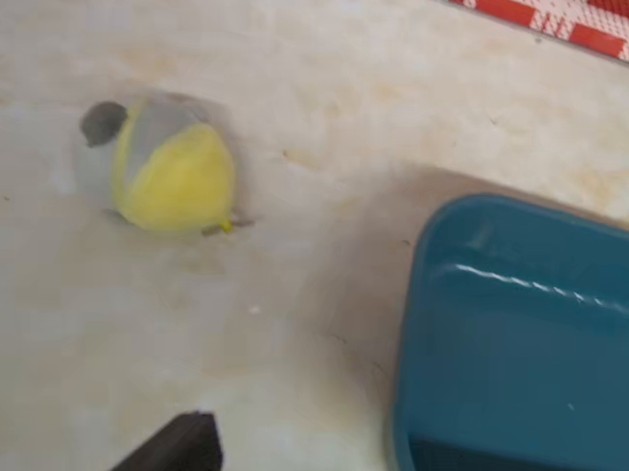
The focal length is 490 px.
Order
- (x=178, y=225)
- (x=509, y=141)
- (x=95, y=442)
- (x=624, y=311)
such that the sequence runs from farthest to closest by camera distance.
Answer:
(x=509, y=141), (x=624, y=311), (x=178, y=225), (x=95, y=442)

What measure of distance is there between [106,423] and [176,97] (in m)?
0.189

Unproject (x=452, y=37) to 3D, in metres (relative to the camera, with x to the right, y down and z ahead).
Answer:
(0.129, -0.175, 0.432)

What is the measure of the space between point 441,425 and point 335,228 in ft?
0.413

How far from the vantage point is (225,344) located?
290 mm

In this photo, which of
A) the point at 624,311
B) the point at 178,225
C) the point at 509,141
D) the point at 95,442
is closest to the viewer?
the point at 95,442

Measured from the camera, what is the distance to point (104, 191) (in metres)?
0.287

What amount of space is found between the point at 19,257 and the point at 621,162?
0.430 meters

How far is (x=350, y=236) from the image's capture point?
0.324 metres

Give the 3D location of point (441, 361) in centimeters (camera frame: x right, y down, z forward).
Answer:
(7.6, 6.9, 29.0)

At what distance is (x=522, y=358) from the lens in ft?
0.965

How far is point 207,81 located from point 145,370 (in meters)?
0.184

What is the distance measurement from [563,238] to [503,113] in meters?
0.153

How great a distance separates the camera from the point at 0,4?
0.377 meters

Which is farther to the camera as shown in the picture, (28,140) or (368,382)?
(28,140)

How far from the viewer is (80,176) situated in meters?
0.292

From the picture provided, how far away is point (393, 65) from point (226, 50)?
131 mm

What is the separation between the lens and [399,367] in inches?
8.84

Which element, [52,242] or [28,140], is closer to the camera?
[52,242]

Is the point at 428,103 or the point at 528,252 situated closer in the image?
the point at 528,252

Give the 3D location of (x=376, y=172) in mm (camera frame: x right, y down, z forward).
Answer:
(46, -42, 350)

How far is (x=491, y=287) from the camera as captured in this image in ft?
1.027

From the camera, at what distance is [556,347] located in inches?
11.76
